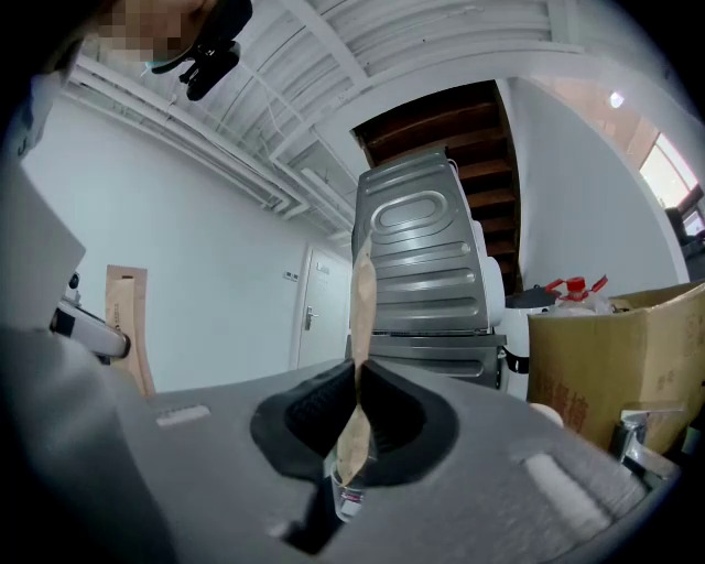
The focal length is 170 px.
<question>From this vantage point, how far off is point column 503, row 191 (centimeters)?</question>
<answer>115.8 centimeters</answer>
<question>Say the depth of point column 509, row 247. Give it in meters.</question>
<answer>1.406 meters</answer>
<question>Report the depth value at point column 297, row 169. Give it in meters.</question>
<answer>1.713 meters</answer>
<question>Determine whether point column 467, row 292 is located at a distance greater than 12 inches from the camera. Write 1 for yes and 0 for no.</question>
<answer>1</answer>
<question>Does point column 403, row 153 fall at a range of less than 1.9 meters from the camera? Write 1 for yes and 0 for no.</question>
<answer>1</answer>
